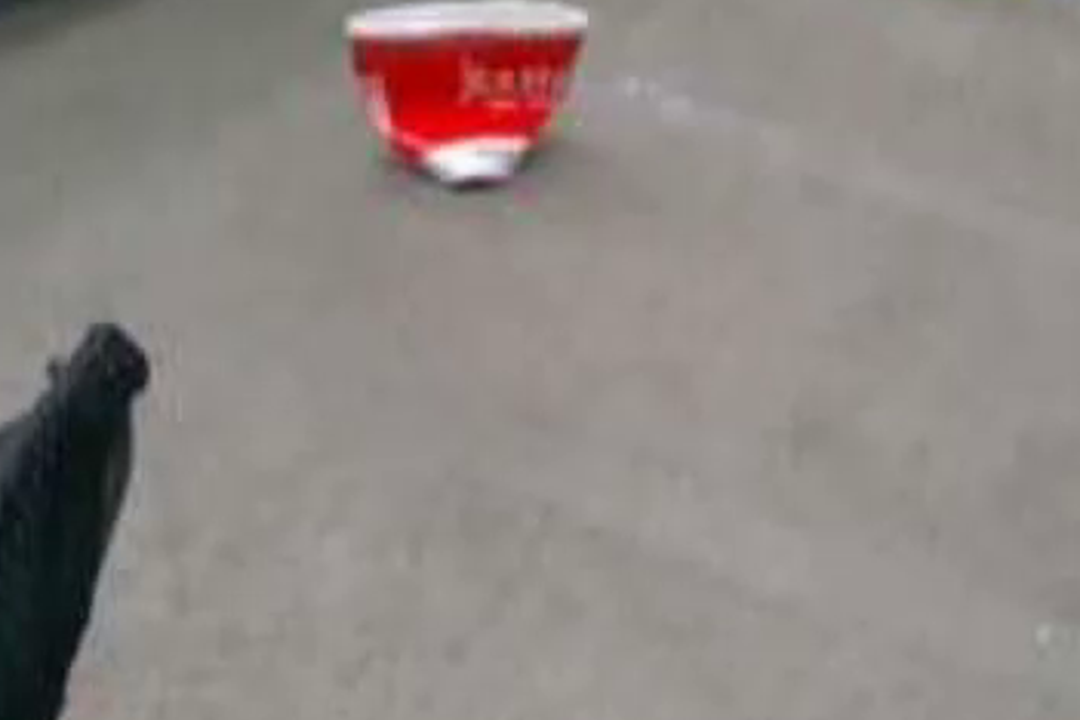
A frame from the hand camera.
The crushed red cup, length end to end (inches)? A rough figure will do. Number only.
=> 6
